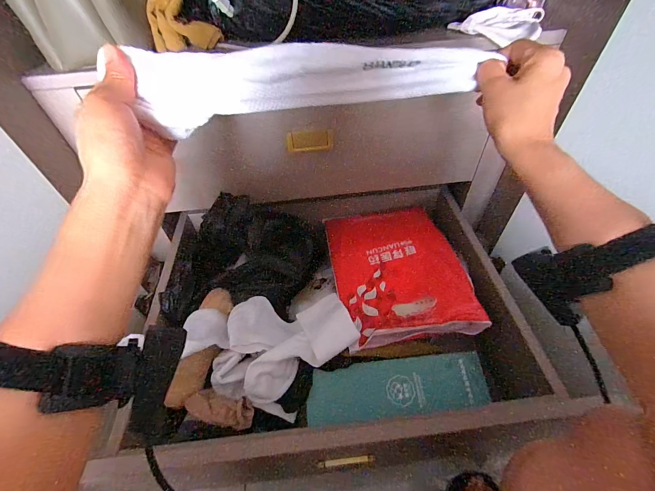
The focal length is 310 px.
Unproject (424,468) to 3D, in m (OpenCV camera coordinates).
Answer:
(0.114, 0.261, 0.358)

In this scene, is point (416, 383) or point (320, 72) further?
point (416, 383)

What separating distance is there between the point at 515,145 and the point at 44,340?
1.187ft

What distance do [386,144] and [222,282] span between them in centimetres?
39.1

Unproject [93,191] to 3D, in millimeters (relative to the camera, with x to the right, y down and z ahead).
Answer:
(-149, -34, 194)

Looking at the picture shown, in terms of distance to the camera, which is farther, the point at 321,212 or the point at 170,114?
the point at 321,212

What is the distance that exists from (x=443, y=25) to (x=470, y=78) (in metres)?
0.203

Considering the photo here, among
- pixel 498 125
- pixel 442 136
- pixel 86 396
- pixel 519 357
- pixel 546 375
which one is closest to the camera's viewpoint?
pixel 86 396

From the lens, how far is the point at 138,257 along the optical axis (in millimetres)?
217

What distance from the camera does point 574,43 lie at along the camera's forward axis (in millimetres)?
403

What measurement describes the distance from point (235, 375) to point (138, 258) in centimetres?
30.6

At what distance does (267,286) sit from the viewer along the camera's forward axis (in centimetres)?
57.8

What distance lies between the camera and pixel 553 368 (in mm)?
392

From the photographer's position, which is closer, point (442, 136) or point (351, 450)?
point (351, 450)

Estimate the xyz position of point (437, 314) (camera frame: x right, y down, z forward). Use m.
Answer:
(0.174, 0.109, 0.483)

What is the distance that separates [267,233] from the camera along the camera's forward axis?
1.890 feet

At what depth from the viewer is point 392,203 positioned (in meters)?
0.619

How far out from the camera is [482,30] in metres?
0.410

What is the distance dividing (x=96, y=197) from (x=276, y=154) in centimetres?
37.2

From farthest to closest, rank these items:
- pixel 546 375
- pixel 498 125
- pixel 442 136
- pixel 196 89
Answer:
1. pixel 442 136
2. pixel 546 375
3. pixel 498 125
4. pixel 196 89

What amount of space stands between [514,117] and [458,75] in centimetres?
6.9

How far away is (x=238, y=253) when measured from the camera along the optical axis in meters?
0.561

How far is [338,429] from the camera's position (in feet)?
1.408
